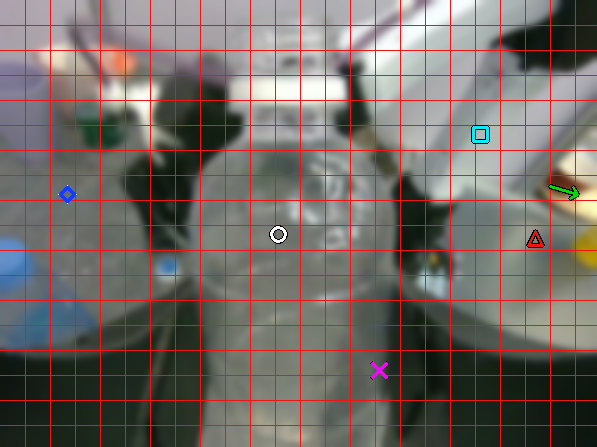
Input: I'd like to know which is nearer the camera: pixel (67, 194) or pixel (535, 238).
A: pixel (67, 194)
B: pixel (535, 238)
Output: A
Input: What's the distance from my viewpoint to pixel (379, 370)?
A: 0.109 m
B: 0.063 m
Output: A
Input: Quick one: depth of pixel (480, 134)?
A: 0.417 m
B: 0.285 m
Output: A
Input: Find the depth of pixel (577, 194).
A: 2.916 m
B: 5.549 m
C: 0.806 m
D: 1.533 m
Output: C
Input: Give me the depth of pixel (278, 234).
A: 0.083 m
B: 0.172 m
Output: A
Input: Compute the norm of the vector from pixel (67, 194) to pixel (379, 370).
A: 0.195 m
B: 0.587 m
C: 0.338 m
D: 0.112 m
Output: B
